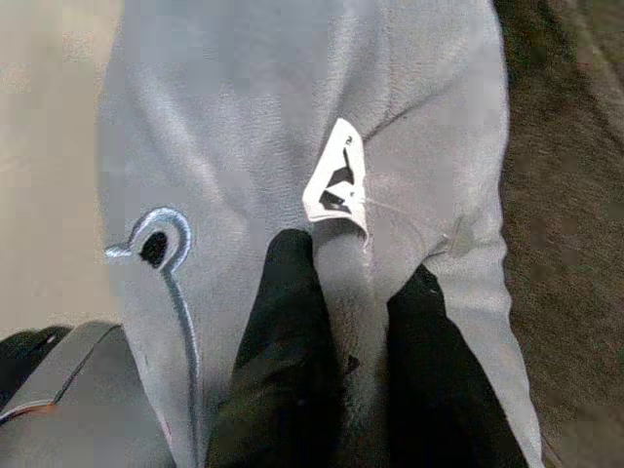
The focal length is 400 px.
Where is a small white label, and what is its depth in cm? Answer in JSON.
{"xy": [334, 190], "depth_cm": 8.5}
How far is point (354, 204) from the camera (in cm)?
8.3
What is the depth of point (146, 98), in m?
0.13
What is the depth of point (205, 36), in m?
0.11
